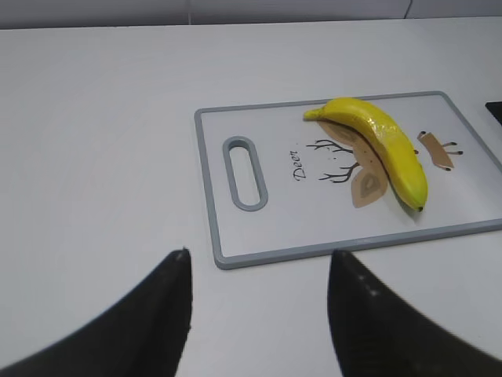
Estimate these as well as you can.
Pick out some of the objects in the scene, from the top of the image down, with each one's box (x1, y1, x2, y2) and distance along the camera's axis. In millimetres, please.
1. white cutting board: [195, 92, 502, 269]; 415 mm
2. yellow banana: [304, 97, 427, 211]; 438 mm

